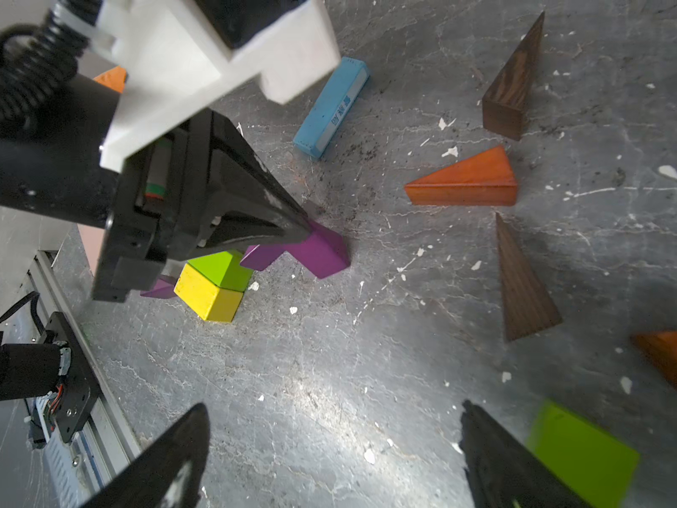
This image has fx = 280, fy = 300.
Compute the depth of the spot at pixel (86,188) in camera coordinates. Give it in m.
Close to 0.111 metres.
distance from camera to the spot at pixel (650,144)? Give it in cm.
It's 15.3 centimetres away.
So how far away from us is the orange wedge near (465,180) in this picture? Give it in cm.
About 16.7 centimetres.
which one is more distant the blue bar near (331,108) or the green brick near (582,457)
The blue bar is more distant.
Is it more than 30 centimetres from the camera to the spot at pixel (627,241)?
no
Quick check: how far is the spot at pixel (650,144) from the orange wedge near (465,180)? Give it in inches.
Roughly 3.8 inches.
